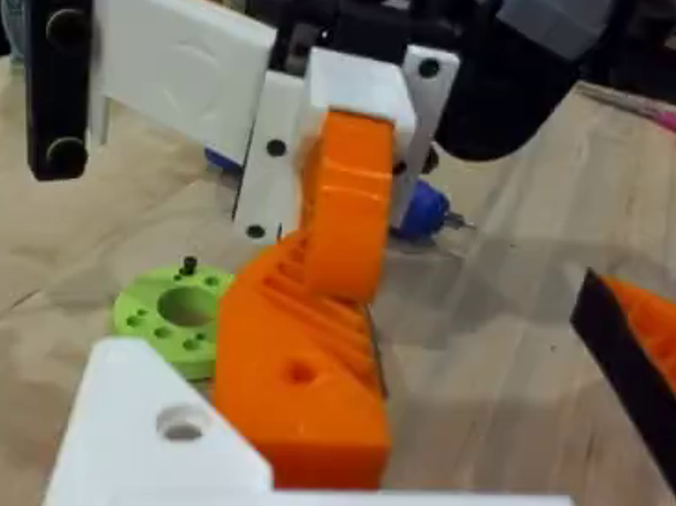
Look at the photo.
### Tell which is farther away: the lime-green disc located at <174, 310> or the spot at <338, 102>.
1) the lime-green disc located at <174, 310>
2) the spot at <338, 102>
1) the lime-green disc located at <174, 310>

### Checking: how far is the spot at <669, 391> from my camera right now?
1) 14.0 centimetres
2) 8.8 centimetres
1) 14.0 centimetres

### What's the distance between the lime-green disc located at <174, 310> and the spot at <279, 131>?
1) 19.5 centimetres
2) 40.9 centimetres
1) 19.5 centimetres

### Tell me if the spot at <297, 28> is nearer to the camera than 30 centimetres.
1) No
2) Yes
2) Yes

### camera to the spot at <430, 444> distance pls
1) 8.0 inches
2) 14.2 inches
2) 14.2 inches

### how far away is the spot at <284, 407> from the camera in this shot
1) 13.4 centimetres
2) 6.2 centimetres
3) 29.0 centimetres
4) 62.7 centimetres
1) 13.4 centimetres

